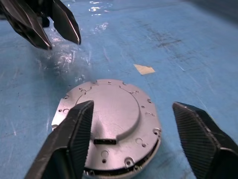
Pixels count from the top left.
The camera sees the closed motor housing at (111, 127) at a depth of 113 millimetres.
Comparing how far the point at (28, 109) and the point at (105, 122) are from the camera, the nearer is the point at (105, 122).
The point at (124, 136) sits 112 millimetres from the camera.
The camera sees the point at (46, 7) at a depth of 153 millimetres.
The distance from the camera to the point at (133, 104) comes out to 128 millimetres.
From the viewpoint of this photo, the point at (141, 60) is 244 millimetres away.
